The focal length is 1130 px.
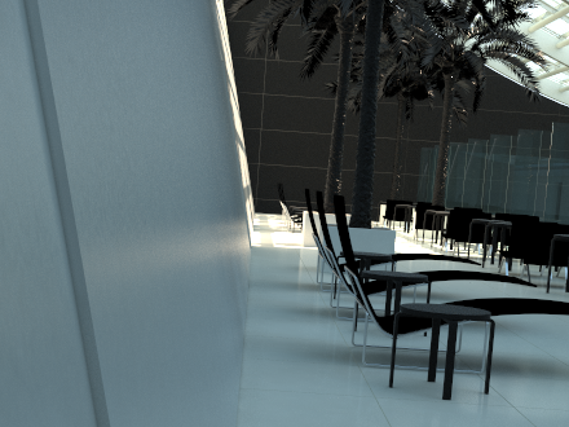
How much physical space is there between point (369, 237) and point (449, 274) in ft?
16.2

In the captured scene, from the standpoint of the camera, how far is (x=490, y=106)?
40896 mm

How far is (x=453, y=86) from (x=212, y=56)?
17612 millimetres

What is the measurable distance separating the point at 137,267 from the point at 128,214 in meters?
0.12

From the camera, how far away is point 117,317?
2031 millimetres

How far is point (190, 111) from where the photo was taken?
5855 mm

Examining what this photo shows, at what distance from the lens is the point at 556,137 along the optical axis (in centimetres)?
2133

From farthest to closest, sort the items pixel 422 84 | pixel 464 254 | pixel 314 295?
pixel 422 84 > pixel 464 254 > pixel 314 295

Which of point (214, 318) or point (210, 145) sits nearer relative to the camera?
point (214, 318)

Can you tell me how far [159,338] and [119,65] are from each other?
0.67 meters

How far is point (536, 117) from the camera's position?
40955mm

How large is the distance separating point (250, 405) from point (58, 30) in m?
4.39

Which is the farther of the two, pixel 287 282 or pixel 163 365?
pixel 287 282

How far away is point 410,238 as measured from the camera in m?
28.5

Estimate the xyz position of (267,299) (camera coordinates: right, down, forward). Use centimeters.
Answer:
(-18, 89, 1161)

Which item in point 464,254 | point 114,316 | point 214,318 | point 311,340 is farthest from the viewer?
point 464,254

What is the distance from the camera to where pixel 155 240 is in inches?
117

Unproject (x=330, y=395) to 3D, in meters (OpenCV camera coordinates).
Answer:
(0.27, 1.07, 6.55)

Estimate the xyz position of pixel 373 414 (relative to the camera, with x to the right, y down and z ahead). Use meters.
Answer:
(0.48, 1.09, 6.07)

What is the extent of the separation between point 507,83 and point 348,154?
6168mm

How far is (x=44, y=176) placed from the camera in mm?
1666

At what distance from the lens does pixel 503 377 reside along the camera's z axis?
25.2 feet

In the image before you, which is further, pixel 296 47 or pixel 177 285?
pixel 296 47
